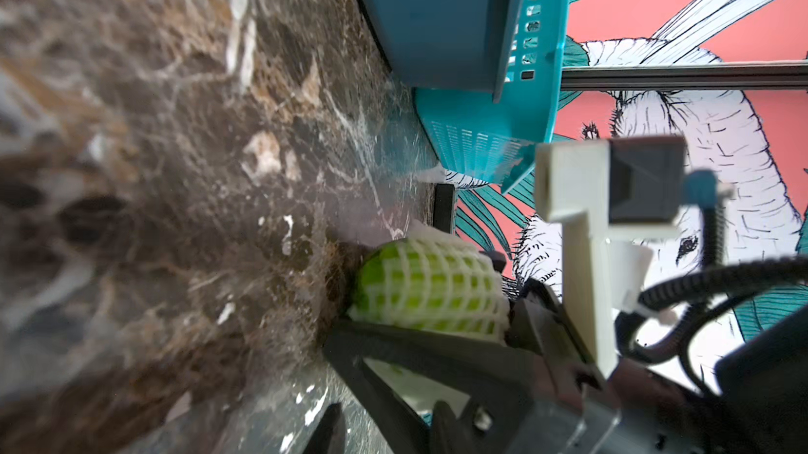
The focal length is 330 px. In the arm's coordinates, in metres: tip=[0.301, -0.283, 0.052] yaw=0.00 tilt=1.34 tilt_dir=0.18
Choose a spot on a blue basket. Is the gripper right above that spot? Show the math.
Blue basket: at (483, 135)
Spot straight below the gripper: (270, 395)
Offset right in the picture ≈ 0.221 m
Offset up in the picture ≈ 0.069 m
Picture right, in the arm's axes = (cos(yaw), sin(yaw)) = (cos(0.00), sin(0.00)) = (1.000, 0.000)
Picture up, in the arm's axes = (-sin(yaw), cos(yaw)) = (0.000, 1.000)
Move = offset right · picture right + offset up · picture up = 0.221 · (1.000, 0.000) + 0.069 · (0.000, 1.000) = (0.221, 0.069) m
Target = tip + move = (0.301, -0.283) + (0.221, 0.069) = (0.522, -0.214) m
Distance to move = √(0.221² + 0.069²) = 0.232 m
Lined up (within 0.02 m)? 0.232 ≥ 0.02, so no
